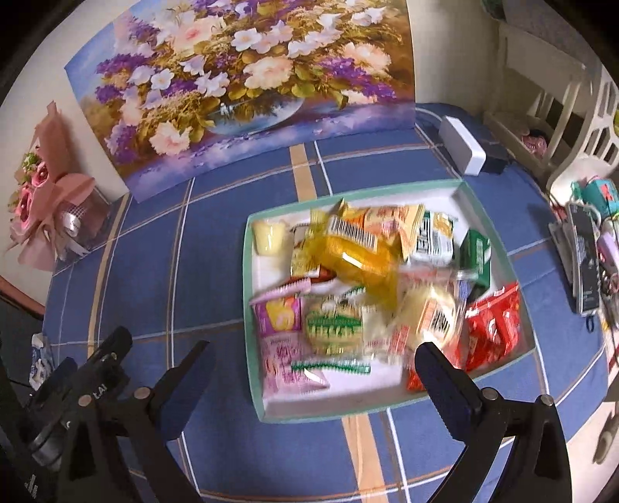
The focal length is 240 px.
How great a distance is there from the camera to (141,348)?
26.4cm

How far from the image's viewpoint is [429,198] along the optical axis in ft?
0.929

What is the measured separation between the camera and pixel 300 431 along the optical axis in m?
0.199

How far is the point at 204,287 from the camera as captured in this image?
28.7cm

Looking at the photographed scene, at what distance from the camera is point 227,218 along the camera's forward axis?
329mm

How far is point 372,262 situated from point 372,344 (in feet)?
0.247

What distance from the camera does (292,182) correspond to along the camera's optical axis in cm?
33.8

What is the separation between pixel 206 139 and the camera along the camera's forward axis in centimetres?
34.1

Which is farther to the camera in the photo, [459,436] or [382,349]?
[382,349]

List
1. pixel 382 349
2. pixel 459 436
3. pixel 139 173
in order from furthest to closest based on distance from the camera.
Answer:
1. pixel 139 173
2. pixel 382 349
3. pixel 459 436

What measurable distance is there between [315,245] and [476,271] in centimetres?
15.5

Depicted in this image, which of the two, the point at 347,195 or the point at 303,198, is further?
the point at 303,198

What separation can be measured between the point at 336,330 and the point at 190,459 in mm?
246

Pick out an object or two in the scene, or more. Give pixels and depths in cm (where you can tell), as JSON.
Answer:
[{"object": "green round pack", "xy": [334, 327], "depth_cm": 19.5}, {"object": "phone", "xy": [584, 255]}, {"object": "yellow bag", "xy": [358, 255], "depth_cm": 20.6}, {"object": "pink pack", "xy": [281, 315], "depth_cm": 21.1}, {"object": "red pack", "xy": [493, 328], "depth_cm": 16.2}, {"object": "white power strip", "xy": [462, 149], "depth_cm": 28.1}]

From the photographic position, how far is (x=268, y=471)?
18.2 cm

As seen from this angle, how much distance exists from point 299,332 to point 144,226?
1.241ft

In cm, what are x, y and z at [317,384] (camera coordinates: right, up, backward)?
(0.4, -9.8, -19.3)

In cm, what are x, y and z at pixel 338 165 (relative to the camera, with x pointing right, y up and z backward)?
(3.8, 16.4, -33.9)
